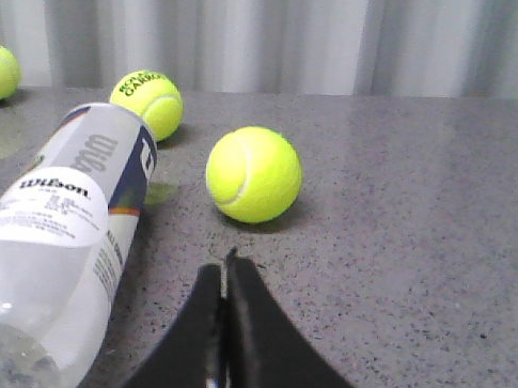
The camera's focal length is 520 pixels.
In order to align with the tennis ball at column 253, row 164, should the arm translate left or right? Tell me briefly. Right.
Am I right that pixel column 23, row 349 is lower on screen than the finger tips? Yes.
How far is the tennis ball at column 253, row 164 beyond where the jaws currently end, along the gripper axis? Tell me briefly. Roughly 22.5 centimetres.
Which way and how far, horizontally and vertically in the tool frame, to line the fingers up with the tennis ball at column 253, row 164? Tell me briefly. The gripper should go 1.9 centimetres right and 5.6 centimetres down.
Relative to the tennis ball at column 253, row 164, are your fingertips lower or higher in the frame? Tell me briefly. In the frame, the fingertips appear lower than the tennis ball at column 253, row 164.
